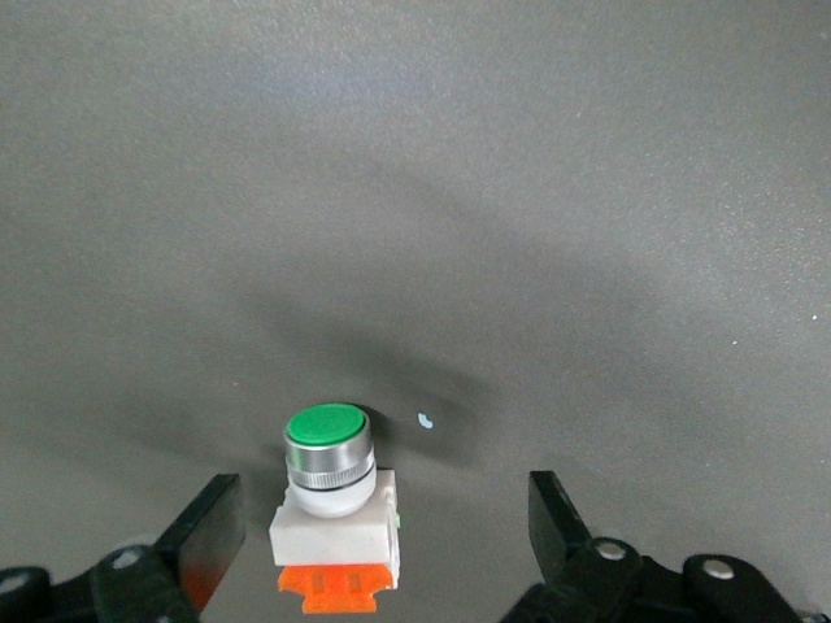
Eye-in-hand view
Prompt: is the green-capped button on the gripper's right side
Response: no

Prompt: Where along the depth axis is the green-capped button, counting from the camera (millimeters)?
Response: around 156 mm

